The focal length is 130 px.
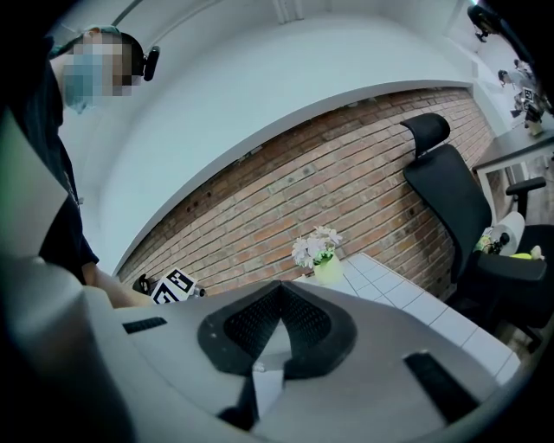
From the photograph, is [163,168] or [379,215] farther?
[163,168]

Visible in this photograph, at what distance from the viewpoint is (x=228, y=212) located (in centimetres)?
69.2

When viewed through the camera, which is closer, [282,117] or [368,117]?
[282,117]

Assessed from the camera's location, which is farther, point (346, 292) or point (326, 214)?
point (326, 214)

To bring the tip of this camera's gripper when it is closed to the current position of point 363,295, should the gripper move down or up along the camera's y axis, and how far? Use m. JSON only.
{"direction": "down", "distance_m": 0.146}

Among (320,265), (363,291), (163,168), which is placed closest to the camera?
(363,291)

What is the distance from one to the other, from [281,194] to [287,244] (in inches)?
9.63

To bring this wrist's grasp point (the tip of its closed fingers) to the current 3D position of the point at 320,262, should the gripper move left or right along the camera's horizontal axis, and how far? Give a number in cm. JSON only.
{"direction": "right", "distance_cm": 15.6}

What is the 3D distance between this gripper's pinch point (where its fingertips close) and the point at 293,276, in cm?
55.9

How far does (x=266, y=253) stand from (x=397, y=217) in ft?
2.220

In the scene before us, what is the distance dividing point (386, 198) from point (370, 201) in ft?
0.294

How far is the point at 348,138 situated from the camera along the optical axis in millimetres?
558

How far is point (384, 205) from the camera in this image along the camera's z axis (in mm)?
521

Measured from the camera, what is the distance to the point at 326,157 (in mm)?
583

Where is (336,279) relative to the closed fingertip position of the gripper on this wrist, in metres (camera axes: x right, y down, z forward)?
(0.215, 0.164, 0.323)

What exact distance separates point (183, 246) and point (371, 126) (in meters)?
1.355

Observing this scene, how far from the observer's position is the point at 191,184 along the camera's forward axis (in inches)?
24.85

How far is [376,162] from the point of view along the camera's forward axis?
20.80 inches

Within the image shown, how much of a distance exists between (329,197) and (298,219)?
0.177 m

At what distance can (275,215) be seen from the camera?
63.3cm

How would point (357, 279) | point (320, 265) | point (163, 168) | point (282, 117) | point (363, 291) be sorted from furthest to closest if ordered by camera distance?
point (163, 168) → point (282, 117) → point (320, 265) → point (357, 279) → point (363, 291)

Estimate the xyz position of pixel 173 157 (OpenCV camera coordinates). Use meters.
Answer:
(-0.615, -0.363, 0.599)

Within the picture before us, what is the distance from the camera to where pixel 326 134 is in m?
0.582

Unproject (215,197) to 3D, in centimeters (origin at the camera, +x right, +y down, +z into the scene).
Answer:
(-37.2, -12.5, 71.3)

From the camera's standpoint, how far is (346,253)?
1.837ft

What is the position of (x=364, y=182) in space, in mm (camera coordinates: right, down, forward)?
(406, -176, 544)

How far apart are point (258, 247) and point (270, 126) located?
576 mm
